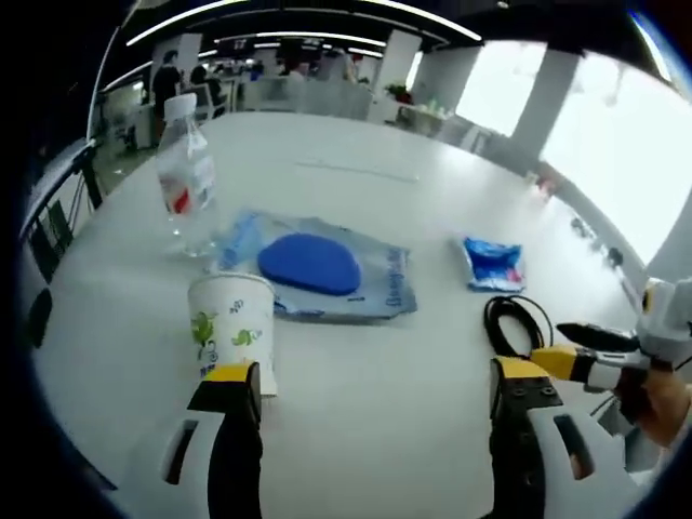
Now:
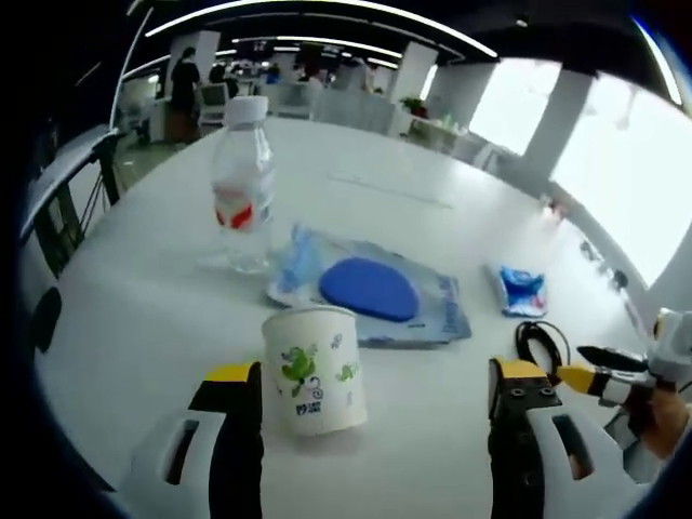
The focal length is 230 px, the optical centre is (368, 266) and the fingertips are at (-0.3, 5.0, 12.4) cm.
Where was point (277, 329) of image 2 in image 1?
[193, 297]
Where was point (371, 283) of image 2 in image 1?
[310, 257]
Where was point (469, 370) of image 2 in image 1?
[419, 348]
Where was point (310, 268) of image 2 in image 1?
[250, 246]
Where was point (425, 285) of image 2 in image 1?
[369, 258]
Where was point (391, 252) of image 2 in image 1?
[338, 226]
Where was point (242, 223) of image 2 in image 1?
[183, 207]
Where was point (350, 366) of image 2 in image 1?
[249, 331]
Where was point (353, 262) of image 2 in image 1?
[294, 237]
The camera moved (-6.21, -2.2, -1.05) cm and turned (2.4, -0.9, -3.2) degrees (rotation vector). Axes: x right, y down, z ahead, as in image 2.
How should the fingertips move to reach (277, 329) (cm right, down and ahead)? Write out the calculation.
Same point in image 1: (193, 297)
Lens distortion: too large to triangulate
Depth ≈ 13.9 cm
Right of the camera ≈ -6.0 cm
Down from the camera ≈ 4.2 cm
Offset = (right, down, depth) − fingertips = (-6.0, 4.2, 13.9) − (-0.3, 5.0, 12.4) = (-5.7, -0.8, 1.5) cm
Would closing now pinch that exact spot? no
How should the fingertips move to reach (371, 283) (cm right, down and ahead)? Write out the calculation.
Same point in image 1: (310, 257)
Lens distortion: small
Corrected for the turn = (310, 257) rotated by (-2.4, 0.9, 3.2) degrees = (314, 264)
Shift in x = 314 − 371 = -57 px
Pixels from centre = 314 − 368 = -54 px
Depth = (focal length × move right − pixels from centre × move ahead) / shift = (230 × (-6.21) − (-54) × (-1.05)) / (-57) = (-1428.3 − 56.7) / (-57) = -1485 / (-57) = 26.1 cm
Right of the camera = (x − centre x) × depth / focal length = (371 − 368) × 26.1 / 230 = 0.3 cm
Down from the camera = (y − centre y) × depth / focal length = (283 − 266) × 26.1 / 230 = 1.9 cm
Offset = (right, down, depth) − fingertips = (0.3, 1.9, 26.1) − (-0.3, 5.0, 12.4) = (0.6, -3.1, 13.7) cm
Would closing now pinch that exact spot? no
